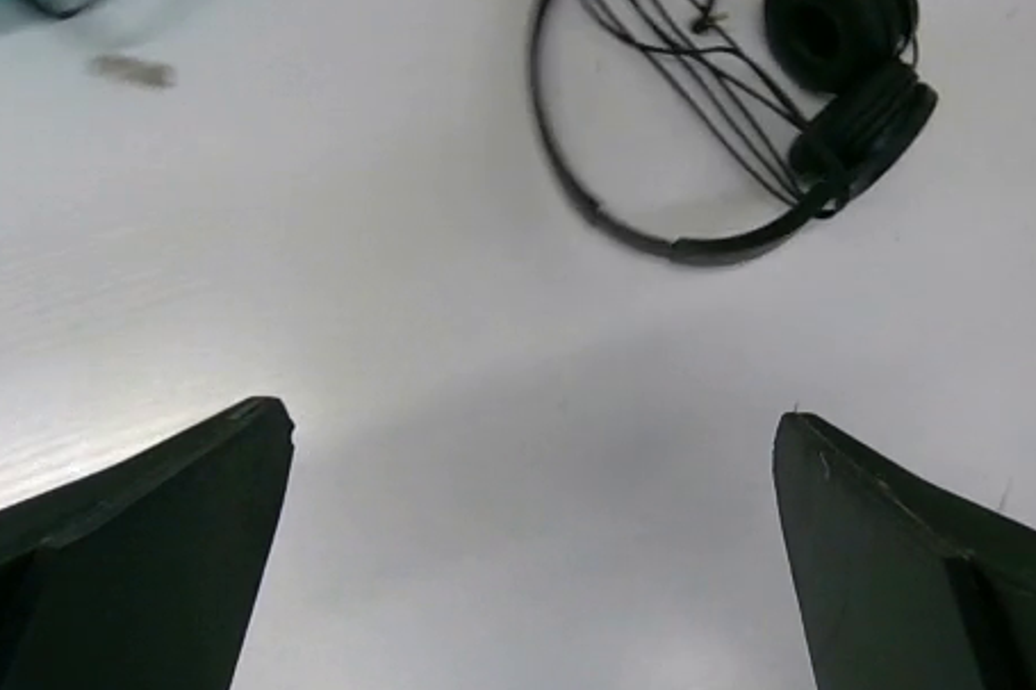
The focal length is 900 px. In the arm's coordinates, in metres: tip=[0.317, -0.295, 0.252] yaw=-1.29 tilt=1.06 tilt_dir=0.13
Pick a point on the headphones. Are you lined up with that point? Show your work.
Headphones: pixel (841, 5)
Spot straight below the gripper: (401, 451)
Error right in the image ≈ 0.183 m
Error up in the image ≈ 0.201 m
Image right, in the arm's axes = (cos(yaw), sin(yaw)) = (cos(-1.29), sin(-1.29)) = (0.277, -0.961)
Image up, in the arm's axes = (-sin(yaw), cos(yaw)) = (0.961, 0.277)
Move = error right · image right + error up · image up = 0.183 · (0.277, -0.961) + 0.201 · (0.961, 0.277) = (0.244, -0.120) m
Target = tip + move = (0.317, -0.295) + (0.244, -0.120) = (0.561, -0.415) m
Length of the move = √(0.244² + (-0.120)²) = 0.272 m
Lined up (within 0.02 m)? 0.272 ≥ 0.02, so no
